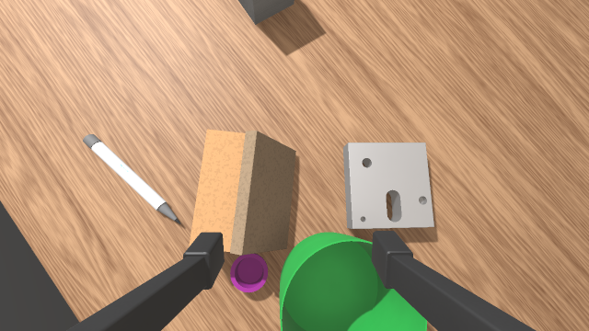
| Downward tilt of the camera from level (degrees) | 80 degrees |
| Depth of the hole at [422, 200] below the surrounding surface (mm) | 7 millimetres |
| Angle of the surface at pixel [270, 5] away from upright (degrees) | 0 degrees |
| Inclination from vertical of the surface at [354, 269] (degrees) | 90 degrees |
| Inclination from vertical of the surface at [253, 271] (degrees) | 90 degrees |
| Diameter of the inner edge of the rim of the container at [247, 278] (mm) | 32 millimetres |
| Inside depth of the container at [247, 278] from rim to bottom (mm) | 13 millimetres |
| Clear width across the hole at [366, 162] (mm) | 11 millimetres |
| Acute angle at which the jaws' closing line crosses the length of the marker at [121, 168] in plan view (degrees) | 42 degrees |
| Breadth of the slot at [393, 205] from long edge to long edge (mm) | 17 millimetres |
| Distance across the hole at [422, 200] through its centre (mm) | 10 millimetres |
